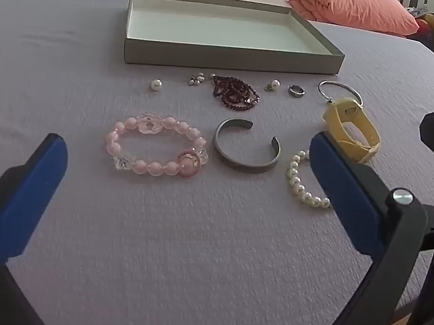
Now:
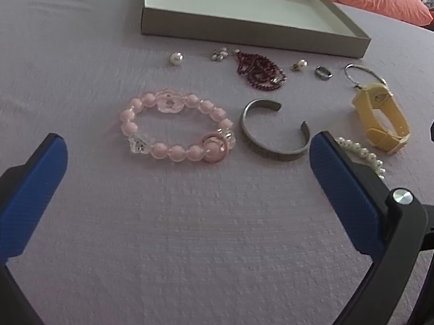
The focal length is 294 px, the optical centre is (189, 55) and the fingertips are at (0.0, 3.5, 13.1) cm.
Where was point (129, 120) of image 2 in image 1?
[113, 141]
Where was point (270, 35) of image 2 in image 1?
[246, 58]
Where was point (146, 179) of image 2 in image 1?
[129, 192]
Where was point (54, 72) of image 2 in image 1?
[46, 100]
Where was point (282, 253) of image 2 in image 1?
[251, 254]
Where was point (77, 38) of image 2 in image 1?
[67, 69]
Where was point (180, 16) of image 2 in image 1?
[160, 45]
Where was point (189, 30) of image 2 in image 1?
[169, 58]
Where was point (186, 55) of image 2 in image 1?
[165, 81]
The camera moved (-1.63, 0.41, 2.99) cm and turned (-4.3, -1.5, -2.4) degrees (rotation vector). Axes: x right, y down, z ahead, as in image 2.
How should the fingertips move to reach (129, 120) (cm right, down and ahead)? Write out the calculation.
Same point in image 1: (113, 141)
Lens distortion: too large to triangulate
Depth ≈ 22.1 cm
Right of the camera ≈ -4.6 cm
Down from the camera ≈ 5.1 cm
Offset = (right, down, depth) - fingertips = (-4.6, 5.1, 22.1) - (0.0, 3.5, 13.1) = (-4.6, 1.6, 9.0) cm
Between the fingers? no
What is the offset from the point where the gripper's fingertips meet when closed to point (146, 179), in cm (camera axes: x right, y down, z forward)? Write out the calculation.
Same point in image 1: (129, 192)
Lens distortion: too large to triangulate
Depth ≈ 18.6 cm
Right of the camera ≈ -2.9 cm
Down from the camera ≈ 8.4 cm
Offset = (right, down, depth) - fingertips = (-2.9, 8.4, 18.6) - (0.0, 3.5, 13.1) = (-2.9, 4.9, 5.5) cm
Between the fingers? no
